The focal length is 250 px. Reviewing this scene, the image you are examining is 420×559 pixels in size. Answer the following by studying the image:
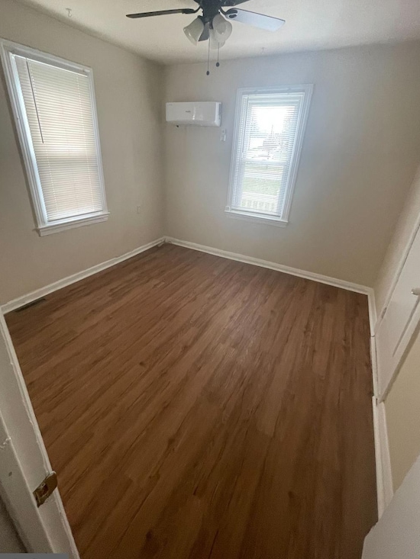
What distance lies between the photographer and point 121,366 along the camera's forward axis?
1.89 m

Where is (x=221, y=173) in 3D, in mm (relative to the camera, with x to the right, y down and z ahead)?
(149, -1464, 3313)

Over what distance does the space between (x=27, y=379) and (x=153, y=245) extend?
256 cm

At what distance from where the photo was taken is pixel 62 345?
80.0 inches

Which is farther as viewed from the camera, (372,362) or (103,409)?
(372,362)

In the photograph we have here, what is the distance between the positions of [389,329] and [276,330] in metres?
0.85

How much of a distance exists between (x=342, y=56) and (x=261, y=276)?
2403mm

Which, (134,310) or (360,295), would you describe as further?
(360,295)

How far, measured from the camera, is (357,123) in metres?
2.43

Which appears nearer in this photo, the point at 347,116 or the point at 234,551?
the point at 234,551

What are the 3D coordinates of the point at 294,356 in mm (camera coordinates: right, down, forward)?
(680, 611, 2072)

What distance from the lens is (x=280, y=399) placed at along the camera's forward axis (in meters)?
1.74

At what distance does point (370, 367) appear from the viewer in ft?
6.67

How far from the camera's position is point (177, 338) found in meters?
2.17

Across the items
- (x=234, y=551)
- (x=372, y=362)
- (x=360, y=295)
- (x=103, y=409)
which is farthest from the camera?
(x=360, y=295)

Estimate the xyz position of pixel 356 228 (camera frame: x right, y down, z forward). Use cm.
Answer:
(165, -59, 280)

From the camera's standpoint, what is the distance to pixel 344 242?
9.58 ft

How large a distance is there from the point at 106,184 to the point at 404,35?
3.13 metres

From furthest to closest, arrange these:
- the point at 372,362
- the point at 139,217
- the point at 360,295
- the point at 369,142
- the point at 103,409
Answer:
the point at 139,217 → the point at 360,295 → the point at 369,142 → the point at 372,362 → the point at 103,409

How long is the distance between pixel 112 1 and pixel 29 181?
5.12 feet

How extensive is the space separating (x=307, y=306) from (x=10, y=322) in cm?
285

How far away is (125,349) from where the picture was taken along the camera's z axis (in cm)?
203

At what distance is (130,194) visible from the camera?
3267 millimetres
